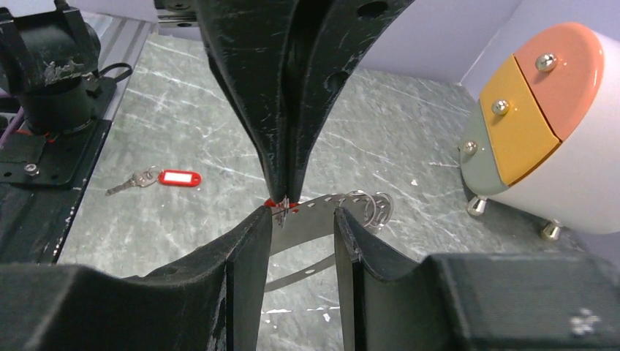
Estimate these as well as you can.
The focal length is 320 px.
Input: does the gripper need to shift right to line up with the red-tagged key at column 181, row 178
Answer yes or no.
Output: No
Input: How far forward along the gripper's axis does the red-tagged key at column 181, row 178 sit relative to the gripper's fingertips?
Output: 161 millimeters from the fingertips.
